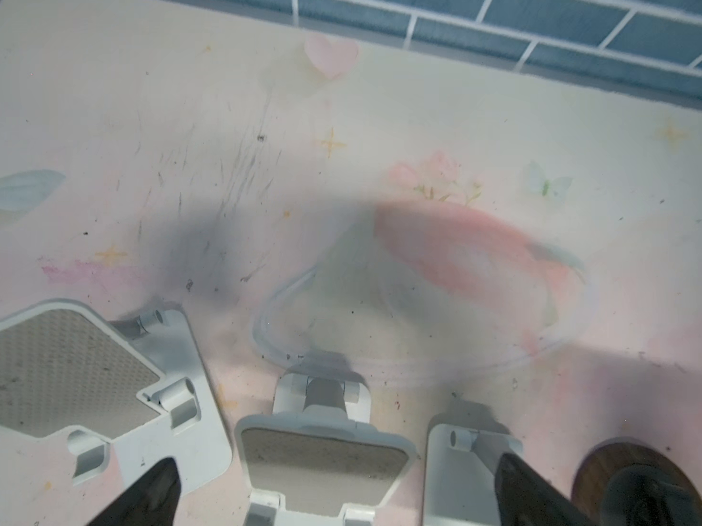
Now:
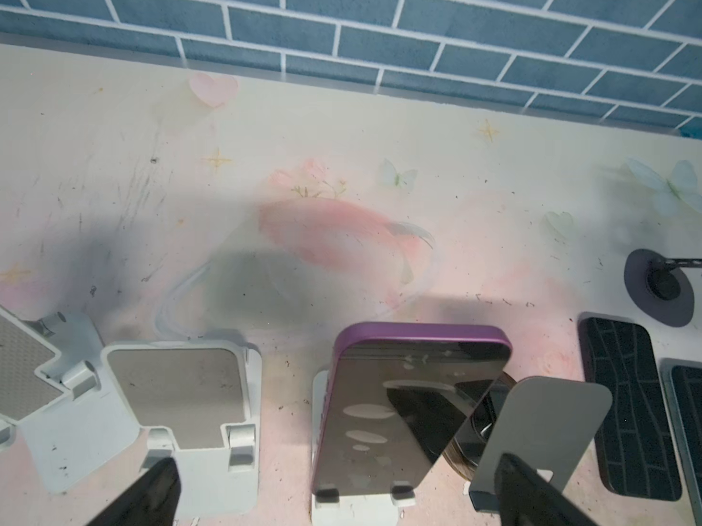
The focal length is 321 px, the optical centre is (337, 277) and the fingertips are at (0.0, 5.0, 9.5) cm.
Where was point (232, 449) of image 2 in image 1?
[346, 522]
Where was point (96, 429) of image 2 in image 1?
[189, 453]
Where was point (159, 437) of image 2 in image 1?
[267, 496]
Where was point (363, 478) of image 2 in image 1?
out of view
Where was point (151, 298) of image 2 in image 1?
[250, 303]
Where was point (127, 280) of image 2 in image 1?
[225, 278]
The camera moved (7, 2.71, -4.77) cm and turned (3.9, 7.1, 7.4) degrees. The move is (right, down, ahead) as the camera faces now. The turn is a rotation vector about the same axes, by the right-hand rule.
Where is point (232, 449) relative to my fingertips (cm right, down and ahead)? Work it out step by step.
Match in image 1: (346, 522)
Lens distortion: small
Without the rotation = (346, 522) rotated by (-3.9, -7.1, -7.4) degrees = (340, 557)
Disparity in x = 340 - 232 = 108 px
Pixels from centre = 340 - 337 = 3 px
Depth = (focal length × move right - pixels from centre × move ahead) / disparity = (321 × 7 - 3 × (-4.77)) / 108 = (2247 - (-14.31)) / 108 = 2261.31 / 108 = 20.9 cm
Right of the camera ≈ -6.8 cm
Down from the camera ≈ 10.4 cm
From the fingertips = (right, down, depth) - fingertips = (-6.8, 10.4, 20.9) - (0.0, 5.0, 9.5) = (-6.8, 5.4, 11.4) cm
Would the fingertips close on that exact spot? no
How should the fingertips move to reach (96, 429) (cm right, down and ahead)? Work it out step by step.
Match in image 1: (189, 453)
Lens distortion: small
Without the rotation = (189, 453) rotated by (-3.9, -7.1, -7.4) degrees = (158, 518)
Disparity in y = 518 - 429 = 89 px
Pixels from centre = 518 - 277 = 241 px
Depth = (focal length × move down - pixels from centre × move ahead) / disparity = (321 × 2.71 - 241 × (-4.77)) / 89 = (869.91 - (-1149.57)) / 89 = 2019.48 / 89 = 22.7 cm
Right of the camera ≈ -17.0 cm
Down from the camera ≈ 10.0 cm
From the fingertips = (right, down, depth) - fingertips = (-17.0, 10.0, 22.7) - (0.0, 5.0, 9.5) = (-17.0, 5.0, 13.2) cm
Would the fingertips close on that exact spot? no
